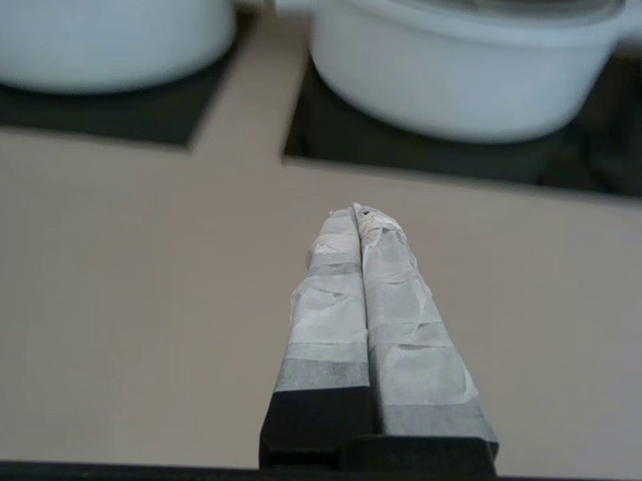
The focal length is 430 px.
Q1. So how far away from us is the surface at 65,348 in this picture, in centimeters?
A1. 24.8 centimeters

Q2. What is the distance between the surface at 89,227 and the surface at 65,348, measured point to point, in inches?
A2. 3.8 inches

